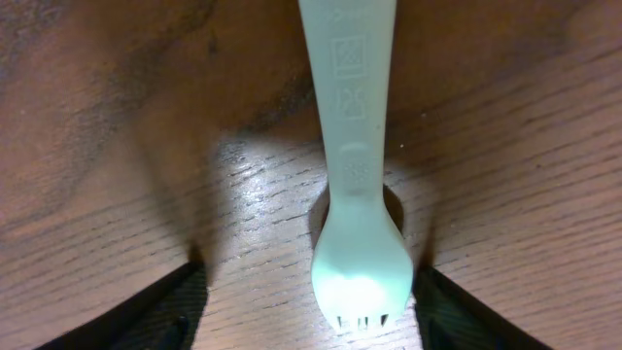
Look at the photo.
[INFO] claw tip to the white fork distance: 0.9 inches
